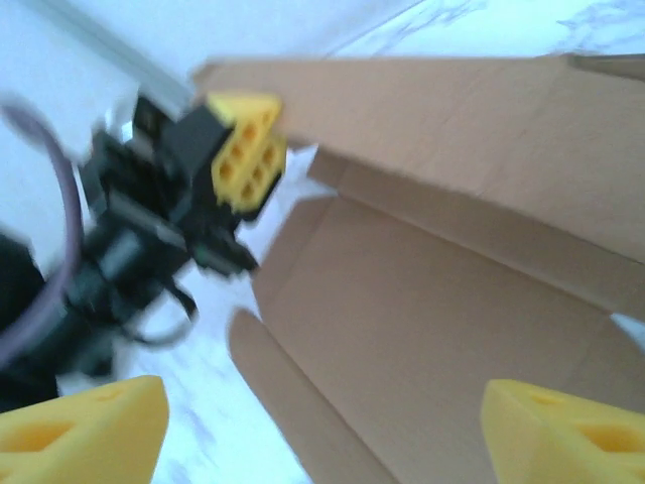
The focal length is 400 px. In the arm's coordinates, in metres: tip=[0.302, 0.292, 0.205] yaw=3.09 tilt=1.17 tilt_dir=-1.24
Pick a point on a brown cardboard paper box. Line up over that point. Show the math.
Brown cardboard paper box: at (474, 256)
Going straight down, the gripper lands at: (563, 461)
Gap right in the picture: about -0.019 m
Gap up in the picture: about 0.134 m
Picture right, in the arm's axes = (cos(yaw), sin(yaw)) = (cos(3.09), sin(3.09)) = (-0.999, 0.052)
Picture up, in the arm's axes = (-sin(yaw), cos(yaw)) = (-0.052, -0.999)
Move = gap right * picture right + gap up * picture up = -0.019 * (-0.999, 0.052) + 0.134 * (-0.052, -0.999) = (0.012, -0.135) m
Target = tip + move = (0.302, 0.292) + (0.012, -0.135) = (0.314, 0.157) m
Distance to move = sqrt(0.012^2 + (-0.135)^2) = 0.136 m
Lined up before moving (within 0.02 m)? 0.136 >= 0.02, so no
